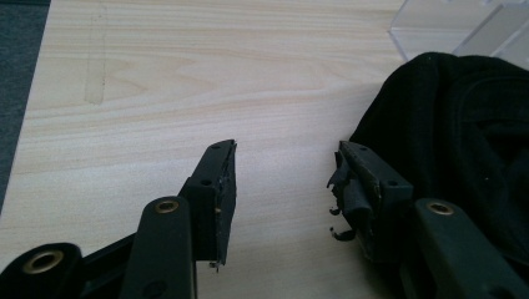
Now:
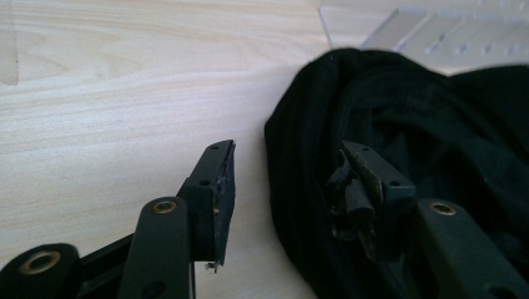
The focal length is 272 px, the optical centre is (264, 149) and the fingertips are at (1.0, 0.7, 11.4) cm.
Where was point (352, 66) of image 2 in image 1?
[449, 72]
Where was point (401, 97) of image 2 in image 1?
[509, 109]
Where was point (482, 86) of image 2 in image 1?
out of view
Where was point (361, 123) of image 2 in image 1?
[468, 136]
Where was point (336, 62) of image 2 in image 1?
[435, 62]
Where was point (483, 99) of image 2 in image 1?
out of view
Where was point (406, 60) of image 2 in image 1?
[511, 65]
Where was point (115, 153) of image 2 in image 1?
[186, 171]
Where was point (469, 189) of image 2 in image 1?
out of view
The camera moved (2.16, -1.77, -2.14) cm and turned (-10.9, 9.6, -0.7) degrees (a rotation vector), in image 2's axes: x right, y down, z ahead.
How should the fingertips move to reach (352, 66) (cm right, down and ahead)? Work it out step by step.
Same point in image 1: (449, 72)
Lens distortion: small
Corrected for the turn = (449, 72) rotated by (10.9, -9.6, 0.7) degrees = (400, 25)
Disparity in x = 400 − 352 = 48 px
Pixels from centre = 400 − 264 = 136 px
Depth = (focal length × move right − pixels from centre × move ahead) / disparity = (272 × 2.16 − 136 × (-2.14)) / 48 = (587.52 − (-291.04)) / 48 = 878.56 / 48 = 18.3 cm
Right of the camera = (x − centre x) × depth / focal length = (352 − 264) × 18.3 / 272 = 5.9 cm
Down from the camera = (y − centre y) × depth / focal length = (66 − 149) × 18.3 / 272 = -5.6 cm
Offset = (right, down, depth) − fingertips = (5.9, -5.6, 18.3) − (1.0, 0.7, 11.4) = (4.9, -6.3, 6.9) cm
If I closed now, would that point be between the fingertips? no
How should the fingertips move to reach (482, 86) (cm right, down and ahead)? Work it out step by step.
Same point in image 1: out of view, so can't triangulate
Depth ≈ 21.5 cm
Right of the camera ≈ 17.4 cm
Down from the camera ≈ -5.1 cm
Offset = (right, down, depth) − fingertips = (17.4, -5.1, 21.5) − (1.0, 0.7, 11.4) = (16.4, -5.8, 10.1) cm
If I closed now, would that point be between the fingertips? no
